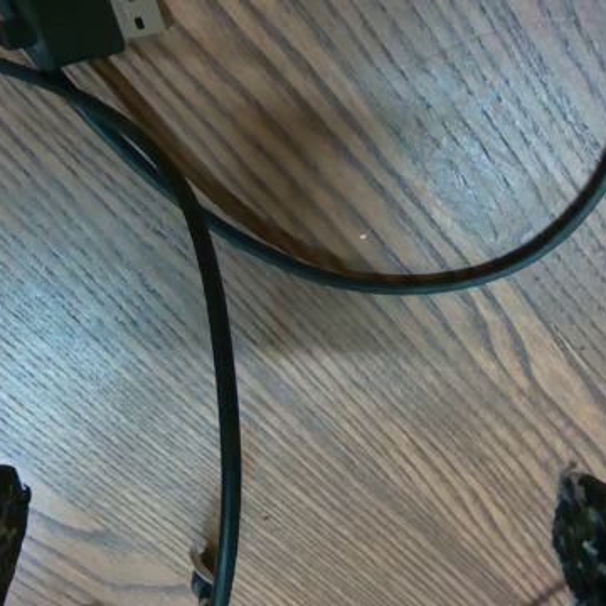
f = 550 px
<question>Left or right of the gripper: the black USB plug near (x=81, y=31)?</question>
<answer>Looks like left.</answer>
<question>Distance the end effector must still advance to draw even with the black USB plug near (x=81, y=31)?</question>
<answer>Roughly 5.9 cm ahead of the tips.</answer>
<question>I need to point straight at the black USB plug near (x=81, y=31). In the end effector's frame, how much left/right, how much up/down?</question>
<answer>Go 4.5 cm left and 7.3 cm up.</answer>
